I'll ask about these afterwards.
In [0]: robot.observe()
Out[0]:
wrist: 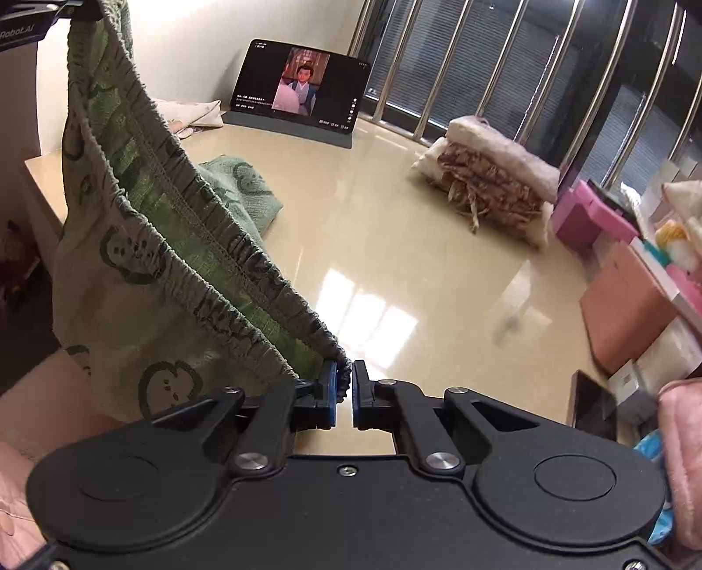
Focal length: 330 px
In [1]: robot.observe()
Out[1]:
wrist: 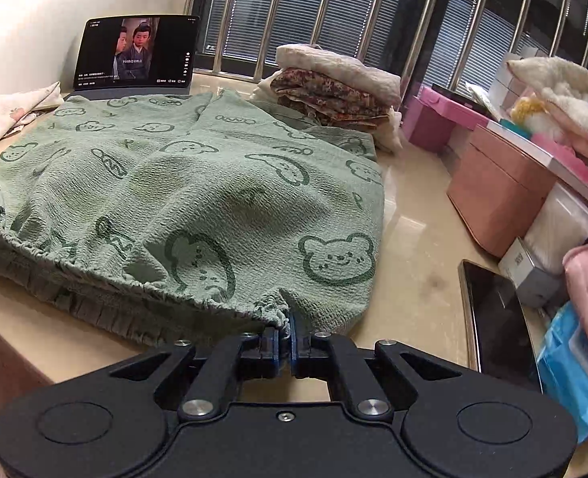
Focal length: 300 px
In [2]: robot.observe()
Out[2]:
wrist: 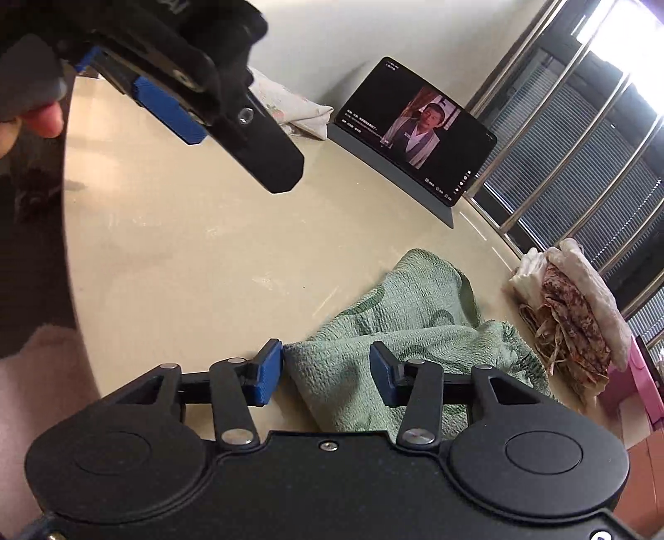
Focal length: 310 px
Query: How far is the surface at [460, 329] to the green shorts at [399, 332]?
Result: about 60 mm
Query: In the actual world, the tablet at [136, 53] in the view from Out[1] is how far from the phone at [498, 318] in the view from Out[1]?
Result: about 782 mm
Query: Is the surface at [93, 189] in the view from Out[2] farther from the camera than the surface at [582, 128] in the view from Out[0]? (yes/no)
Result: no
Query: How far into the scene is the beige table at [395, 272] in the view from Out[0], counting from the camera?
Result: about 348 mm
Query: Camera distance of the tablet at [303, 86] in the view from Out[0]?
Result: about 616 mm
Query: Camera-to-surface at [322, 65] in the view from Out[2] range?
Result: about 473 mm
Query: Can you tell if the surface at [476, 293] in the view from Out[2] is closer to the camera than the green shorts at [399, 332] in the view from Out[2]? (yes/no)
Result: no
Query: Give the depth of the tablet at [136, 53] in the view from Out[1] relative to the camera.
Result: about 513 mm
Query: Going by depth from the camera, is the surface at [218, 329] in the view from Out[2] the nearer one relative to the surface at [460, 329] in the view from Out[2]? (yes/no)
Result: yes
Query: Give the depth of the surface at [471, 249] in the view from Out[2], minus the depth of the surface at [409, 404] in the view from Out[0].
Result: 392 mm
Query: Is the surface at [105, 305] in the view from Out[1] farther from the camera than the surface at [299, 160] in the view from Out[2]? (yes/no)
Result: yes
